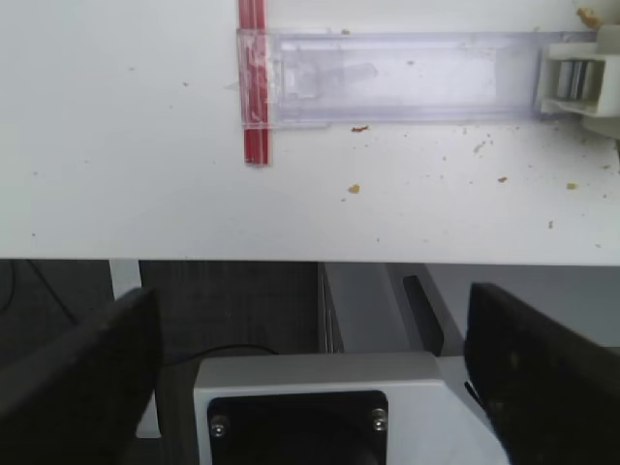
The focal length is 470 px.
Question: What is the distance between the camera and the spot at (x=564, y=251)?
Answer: 22.4 cm or so.

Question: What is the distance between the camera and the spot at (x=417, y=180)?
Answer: 21.2 cm or so.

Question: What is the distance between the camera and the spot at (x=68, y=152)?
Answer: 20.8 cm or so.

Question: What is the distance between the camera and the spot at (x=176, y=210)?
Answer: 21.7 cm or so.

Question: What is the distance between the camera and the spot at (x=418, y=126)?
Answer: 20.5 cm or so.

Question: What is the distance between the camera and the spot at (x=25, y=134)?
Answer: 20.6 cm or so.

